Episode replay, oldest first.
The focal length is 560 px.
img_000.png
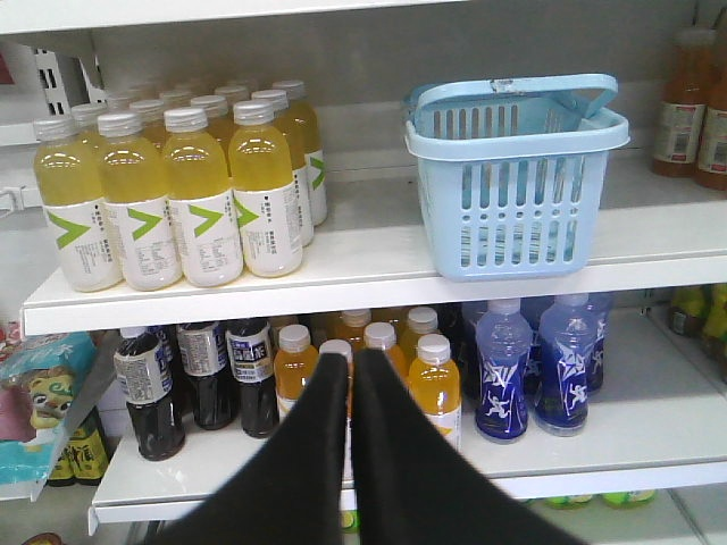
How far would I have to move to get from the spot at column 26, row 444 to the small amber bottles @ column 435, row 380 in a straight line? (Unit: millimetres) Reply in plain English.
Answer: It's about 514 mm.
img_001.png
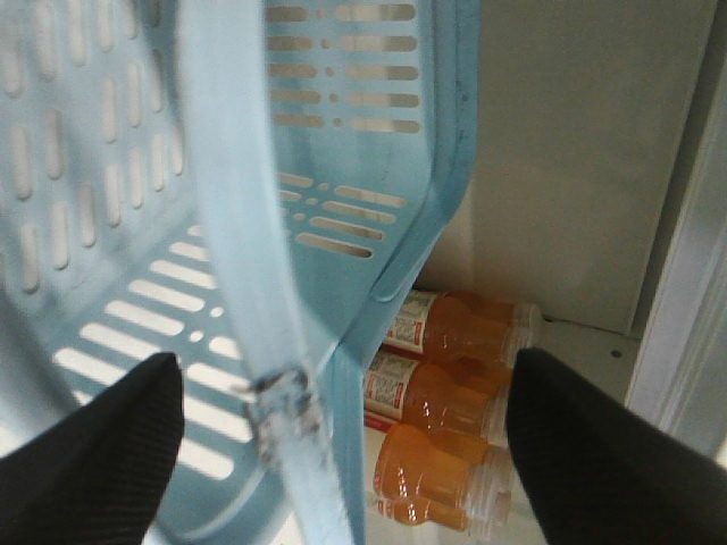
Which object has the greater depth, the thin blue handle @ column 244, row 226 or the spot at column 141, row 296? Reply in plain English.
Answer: The spot at column 141, row 296, it's more distant.
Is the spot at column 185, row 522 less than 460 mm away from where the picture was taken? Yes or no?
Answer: yes
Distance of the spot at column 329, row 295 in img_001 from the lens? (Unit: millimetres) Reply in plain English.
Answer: 284 mm from the camera.
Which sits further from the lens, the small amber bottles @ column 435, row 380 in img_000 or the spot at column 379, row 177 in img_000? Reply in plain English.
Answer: The more distant is the spot at column 379, row 177 in img_000.
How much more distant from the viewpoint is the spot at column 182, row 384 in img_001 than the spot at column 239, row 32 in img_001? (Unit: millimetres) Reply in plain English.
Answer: Close to 42 mm.
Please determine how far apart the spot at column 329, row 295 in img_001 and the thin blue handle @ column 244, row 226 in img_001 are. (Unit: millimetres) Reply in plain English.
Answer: I'd say 204 mm.
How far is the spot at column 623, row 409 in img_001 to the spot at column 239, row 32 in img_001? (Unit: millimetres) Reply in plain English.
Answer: They're about 82 mm apart.
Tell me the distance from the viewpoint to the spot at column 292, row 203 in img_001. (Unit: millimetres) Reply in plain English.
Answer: The camera is 343 mm from the spot at column 292, row 203 in img_001.
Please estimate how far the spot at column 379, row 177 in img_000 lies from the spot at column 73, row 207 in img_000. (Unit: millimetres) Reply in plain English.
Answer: Straight line: 479 mm.
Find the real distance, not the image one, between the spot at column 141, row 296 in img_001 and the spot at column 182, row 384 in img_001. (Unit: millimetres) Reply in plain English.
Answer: About 186 mm apart.
